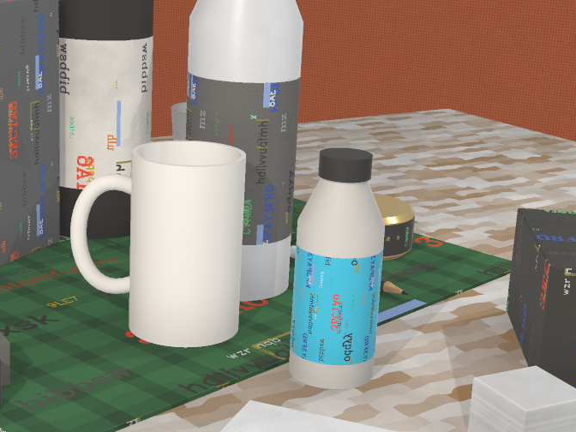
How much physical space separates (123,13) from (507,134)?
0.66 meters

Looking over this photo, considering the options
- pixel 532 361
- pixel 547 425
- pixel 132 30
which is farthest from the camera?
pixel 132 30

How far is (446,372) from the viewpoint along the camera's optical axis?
0.69 meters

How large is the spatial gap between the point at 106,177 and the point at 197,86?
9.8 centimetres

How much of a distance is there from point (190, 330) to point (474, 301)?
0.23 m

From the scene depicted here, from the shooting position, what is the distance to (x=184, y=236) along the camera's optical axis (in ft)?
2.22

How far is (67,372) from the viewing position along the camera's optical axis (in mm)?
651

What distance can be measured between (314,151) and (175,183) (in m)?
0.58

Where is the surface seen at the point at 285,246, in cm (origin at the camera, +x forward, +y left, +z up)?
(78.9, 0.1, -2.1)

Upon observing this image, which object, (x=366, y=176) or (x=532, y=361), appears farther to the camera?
(x=532, y=361)

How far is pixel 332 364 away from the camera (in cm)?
65.1

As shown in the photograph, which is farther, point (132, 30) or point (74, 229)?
point (132, 30)

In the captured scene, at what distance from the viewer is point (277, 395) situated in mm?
643

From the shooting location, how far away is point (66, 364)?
0.66 m

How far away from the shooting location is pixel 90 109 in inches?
33.94

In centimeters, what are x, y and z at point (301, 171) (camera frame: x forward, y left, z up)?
(115.1, -1.3, 4.5)

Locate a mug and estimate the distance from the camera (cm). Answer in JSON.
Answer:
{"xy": [176, 241], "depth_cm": 67.6}

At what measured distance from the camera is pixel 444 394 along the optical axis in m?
0.66

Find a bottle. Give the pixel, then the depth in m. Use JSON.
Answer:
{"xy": [337, 275], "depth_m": 0.636}
